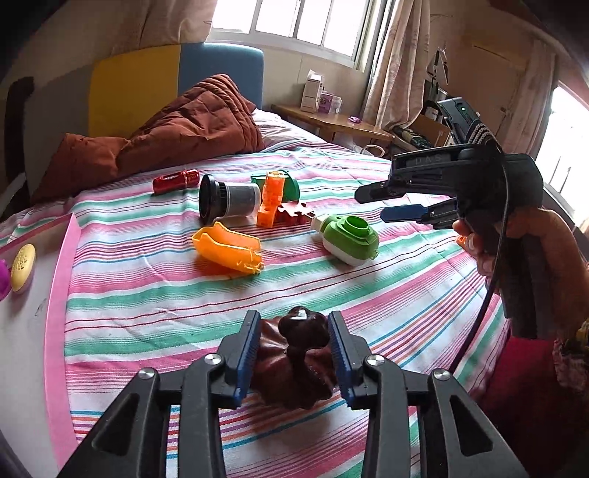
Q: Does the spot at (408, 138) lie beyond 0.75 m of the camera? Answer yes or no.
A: yes
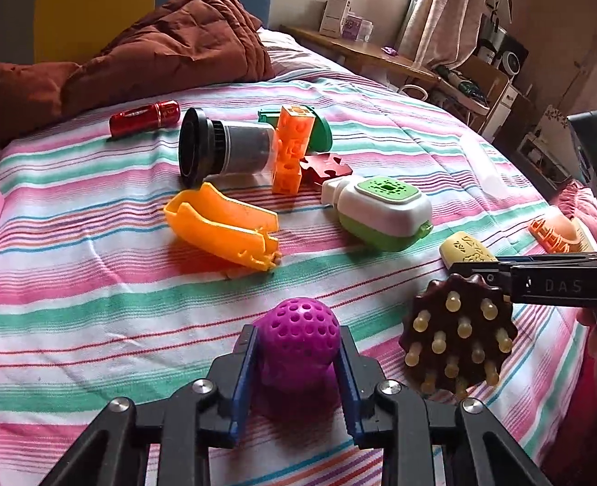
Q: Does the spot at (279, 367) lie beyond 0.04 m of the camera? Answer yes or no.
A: yes
